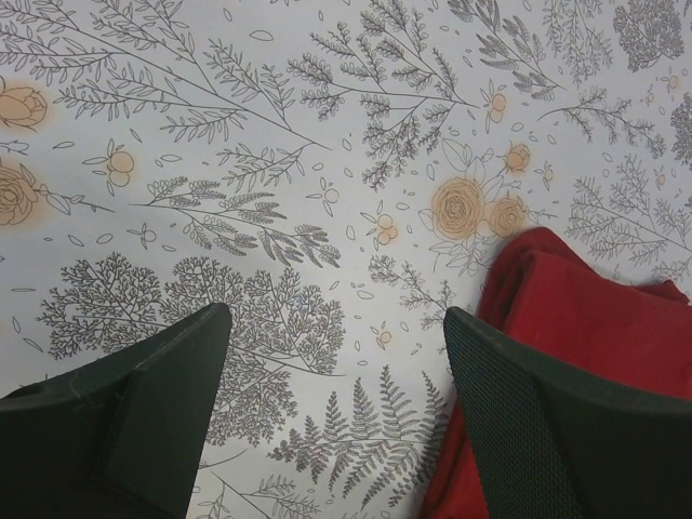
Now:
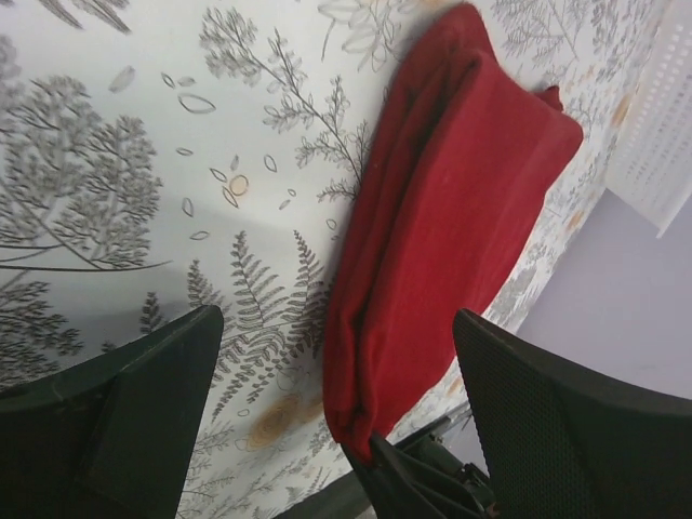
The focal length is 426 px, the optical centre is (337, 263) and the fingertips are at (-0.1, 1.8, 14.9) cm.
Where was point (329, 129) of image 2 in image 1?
[442, 308]
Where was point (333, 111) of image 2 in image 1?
[444, 299]
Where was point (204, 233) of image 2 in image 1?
[365, 362]
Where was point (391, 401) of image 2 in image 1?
out of view
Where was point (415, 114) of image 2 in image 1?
[499, 299]
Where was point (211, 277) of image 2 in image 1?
[367, 390]
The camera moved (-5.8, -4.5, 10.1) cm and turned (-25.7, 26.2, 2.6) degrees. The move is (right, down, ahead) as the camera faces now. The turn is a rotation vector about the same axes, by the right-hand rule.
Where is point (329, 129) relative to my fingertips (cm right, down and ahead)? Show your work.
Same point in image 1: (442, 308)
Lens distortion: small
Without the rotation = (442, 308) rotated by (25.7, -26.2, -2.6) degrees = (238, 107)
Shift in x = 238 − 329 = -91 px
Pixels from centre = 238 − 337 = -99 px
Depth = (focal length × move right − pixels from centre × move ahead) / shift = (426 × (-5.8) − (-99) × 10.1) / (-91) = (-2470.8 − (-999.9)) / (-91) = -1470.9 / (-91) = 16.2 cm
Right of the camera = (x − centre x) × depth / focal length = (329 − 337) × 16.2 / 426 = -0.3 cm
Down from the camera = (y − centre y) × depth / focal length = (129 − 263) × 16.2 / 426 = -5.1 cm
From the fingertips = (right, down, depth) − fingertips = (-0.3, -5.1, 16.2) − (-0.1, 1.8, 14.9) = (-0.2, -6.9, 1.3) cm
Is that point where the fingertips would close? no
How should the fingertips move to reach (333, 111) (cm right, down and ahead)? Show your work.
Same point in image 1: (444, 299)
Lens distortion: small
Without the rotation = (444, 299) rotated by (25.7, -26.2, -2.6) degrees = (240, 97)
Shift in x = 240 − 333 = -93 px
Pixels from centre = 240 − 337 = -97 px
Depth = (focal length × move right − pixels from centre × move ahead) / shift = (426 × (-5.8) − (-97) × 10.1) / (-93) = (-2470.8 − (-979.7)) / (-93) = -1491.1 / (-93) = 16.0 cm
Right of the camera = (x − centre x) × depth / focal length = (333 − 337) × 16.0 / 426 = -0.2 cm
Down from the camera = (y − centre y) × depth / focal length = (111 − 263) × 16.0 / 426 = -5.7 cm
From the fingertips = (right, down, depth) − fingertips = (-0.2, -5.7, 16.0) − (-0.1, 1.8, 14.9) = (-0.1, -7.5, 1.1) cm
Is that point where the fingertips would close? no
